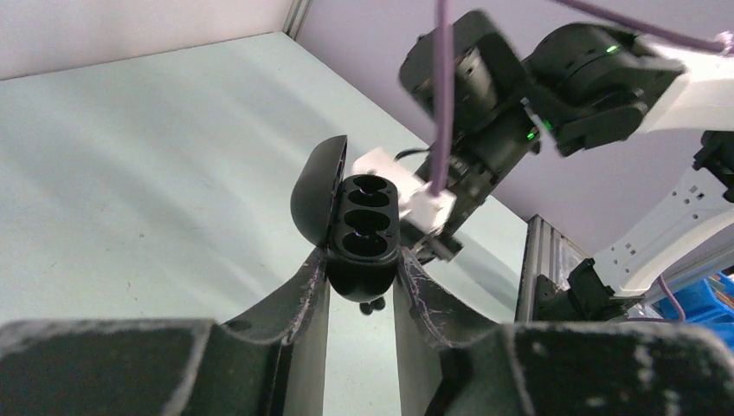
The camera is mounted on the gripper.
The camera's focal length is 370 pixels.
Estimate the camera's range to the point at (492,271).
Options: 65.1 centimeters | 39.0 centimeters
65.1 centimeters
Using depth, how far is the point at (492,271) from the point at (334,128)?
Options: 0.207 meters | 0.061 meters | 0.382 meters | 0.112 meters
0.382 meters
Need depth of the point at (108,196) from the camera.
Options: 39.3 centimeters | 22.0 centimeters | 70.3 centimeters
39.3 centimeters
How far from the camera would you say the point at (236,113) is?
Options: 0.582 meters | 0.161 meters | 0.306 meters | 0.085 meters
0.582 meters
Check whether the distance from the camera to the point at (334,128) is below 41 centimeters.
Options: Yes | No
No
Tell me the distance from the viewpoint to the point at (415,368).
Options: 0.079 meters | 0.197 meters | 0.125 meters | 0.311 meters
0.079 meters
